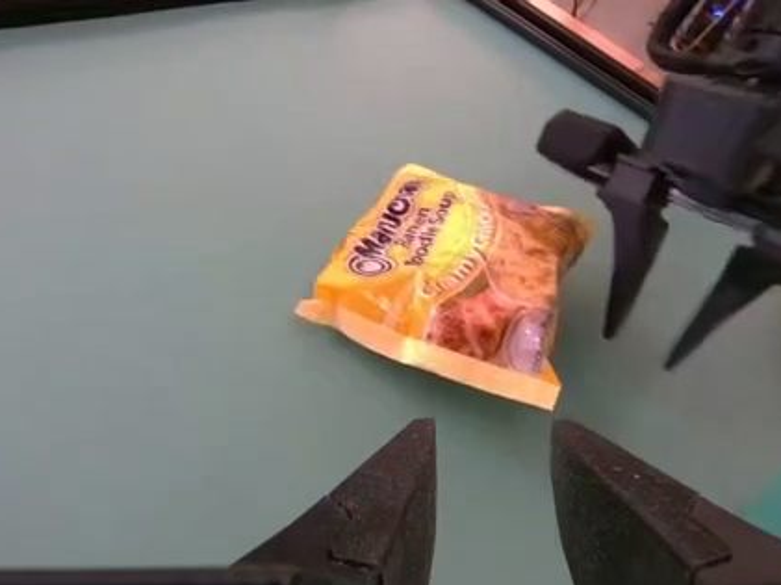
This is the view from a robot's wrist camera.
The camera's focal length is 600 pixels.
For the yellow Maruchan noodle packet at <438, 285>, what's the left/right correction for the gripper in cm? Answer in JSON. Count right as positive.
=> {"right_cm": -1.2}
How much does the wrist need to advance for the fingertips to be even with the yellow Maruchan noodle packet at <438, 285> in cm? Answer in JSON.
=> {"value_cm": 16.9}
